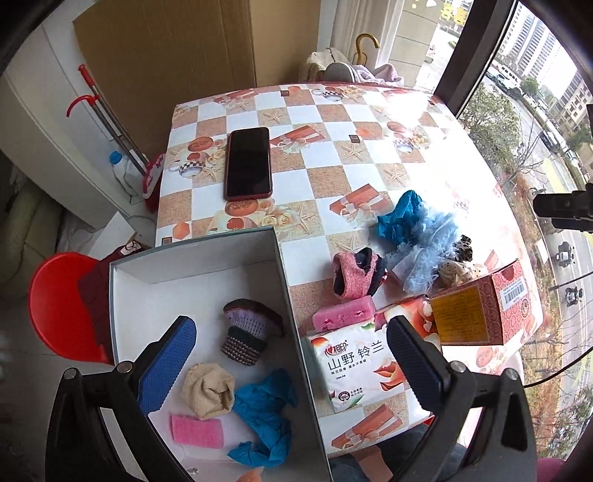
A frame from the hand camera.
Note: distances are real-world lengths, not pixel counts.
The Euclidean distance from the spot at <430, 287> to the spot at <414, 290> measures 0.060 metres.
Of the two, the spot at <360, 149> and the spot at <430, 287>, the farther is the spot at <360, 149>.
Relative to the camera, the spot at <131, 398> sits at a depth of 0.048 metres.
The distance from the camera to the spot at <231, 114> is 0.413 metres.
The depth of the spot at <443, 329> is 0.243 metres.
